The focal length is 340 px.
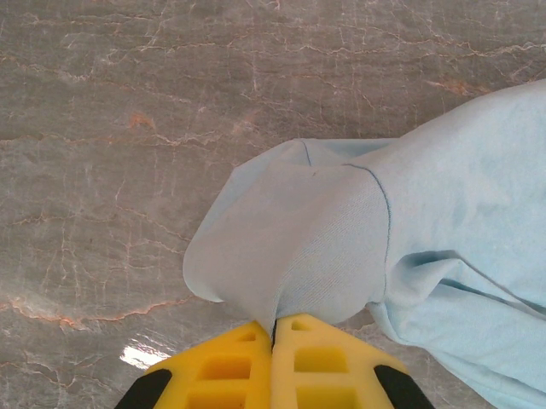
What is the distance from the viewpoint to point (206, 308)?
23.5 cm

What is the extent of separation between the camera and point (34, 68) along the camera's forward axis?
240 millimetres

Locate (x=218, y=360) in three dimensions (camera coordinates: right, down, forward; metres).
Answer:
(-0.011, 0.034, 0.073)

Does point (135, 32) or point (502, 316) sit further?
point (135, 32)

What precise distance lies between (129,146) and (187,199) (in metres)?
0.057

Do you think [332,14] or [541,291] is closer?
[541,291]

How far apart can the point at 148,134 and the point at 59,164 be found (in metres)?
0.066

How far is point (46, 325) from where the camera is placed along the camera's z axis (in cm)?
22.9

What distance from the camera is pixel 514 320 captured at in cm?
20.5

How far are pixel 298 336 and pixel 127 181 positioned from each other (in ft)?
0.652

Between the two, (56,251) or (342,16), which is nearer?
(56,251)

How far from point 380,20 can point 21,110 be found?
27.3cm

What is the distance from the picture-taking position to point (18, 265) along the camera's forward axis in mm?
231

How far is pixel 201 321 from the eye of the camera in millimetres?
234

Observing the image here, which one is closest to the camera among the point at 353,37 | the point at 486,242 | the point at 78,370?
the point at 486,242

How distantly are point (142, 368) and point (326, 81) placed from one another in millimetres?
244

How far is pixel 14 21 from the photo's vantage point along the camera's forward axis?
241 mm

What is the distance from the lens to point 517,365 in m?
0.208

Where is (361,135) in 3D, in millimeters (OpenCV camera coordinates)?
(68, -51, 248)

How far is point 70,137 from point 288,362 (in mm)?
238

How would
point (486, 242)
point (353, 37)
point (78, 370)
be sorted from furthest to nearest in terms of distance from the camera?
point (353, 37)
point (78, 370)
point (486, 242)

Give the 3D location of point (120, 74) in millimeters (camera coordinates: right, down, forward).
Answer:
(-108, -95, 243)

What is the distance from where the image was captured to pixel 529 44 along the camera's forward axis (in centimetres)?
25.9
